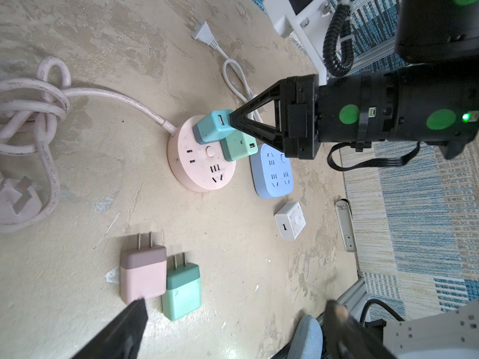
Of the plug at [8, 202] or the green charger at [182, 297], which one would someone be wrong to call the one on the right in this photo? the plug
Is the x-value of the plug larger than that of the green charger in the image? no
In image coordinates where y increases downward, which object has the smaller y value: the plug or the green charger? the plug
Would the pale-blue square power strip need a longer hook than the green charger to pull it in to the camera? yes
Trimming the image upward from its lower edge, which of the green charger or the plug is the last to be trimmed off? the plug
